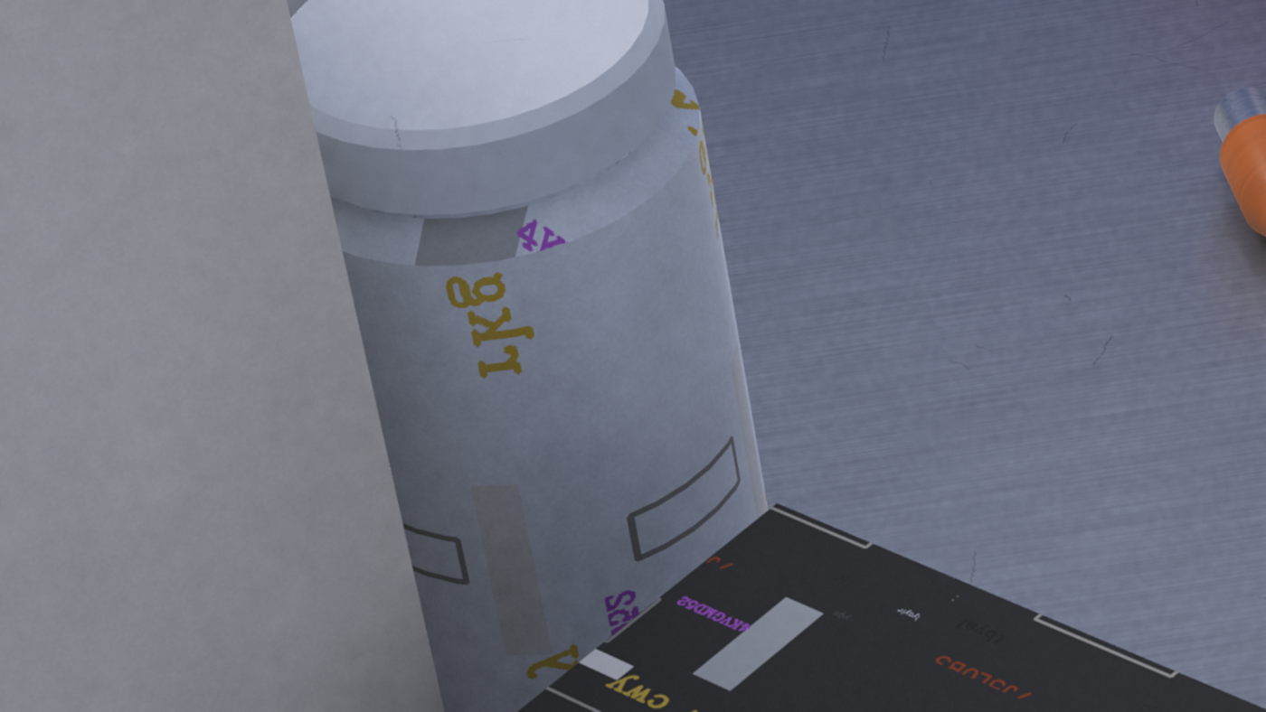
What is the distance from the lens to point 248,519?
0.705 metres

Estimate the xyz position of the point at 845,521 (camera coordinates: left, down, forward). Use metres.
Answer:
(-0.035, 0.027, 0.840)

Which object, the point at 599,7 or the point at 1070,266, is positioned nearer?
the point at 599,7

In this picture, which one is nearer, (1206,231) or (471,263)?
(471,263)

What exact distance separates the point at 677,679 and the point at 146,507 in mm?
75

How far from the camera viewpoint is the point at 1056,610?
2.667 ft

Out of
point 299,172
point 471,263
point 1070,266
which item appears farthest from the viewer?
point 1070,266

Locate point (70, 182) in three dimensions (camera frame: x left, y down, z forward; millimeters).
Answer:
(73, -22, 666)

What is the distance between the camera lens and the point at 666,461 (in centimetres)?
75.7

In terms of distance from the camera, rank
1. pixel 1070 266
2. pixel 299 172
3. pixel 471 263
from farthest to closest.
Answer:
pixel 1070 266 → pixel 471 263 → pixel 299 172

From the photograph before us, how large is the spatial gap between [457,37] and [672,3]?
243 mm

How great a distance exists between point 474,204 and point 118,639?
0.080 m

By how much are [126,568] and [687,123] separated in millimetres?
110

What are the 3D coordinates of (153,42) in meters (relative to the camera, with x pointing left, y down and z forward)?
(0.061, -0.040, 0.663)

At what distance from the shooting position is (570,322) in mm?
736

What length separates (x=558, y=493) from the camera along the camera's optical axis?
0.752 metres

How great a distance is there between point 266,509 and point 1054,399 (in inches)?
7.67

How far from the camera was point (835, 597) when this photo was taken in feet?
2.315

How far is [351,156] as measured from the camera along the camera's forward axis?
2.385ft

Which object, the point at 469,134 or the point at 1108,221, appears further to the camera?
the point at 1108,221

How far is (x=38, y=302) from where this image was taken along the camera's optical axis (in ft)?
2.206

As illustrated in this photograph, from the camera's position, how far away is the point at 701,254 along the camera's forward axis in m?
0.751

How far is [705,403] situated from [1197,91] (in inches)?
7.81
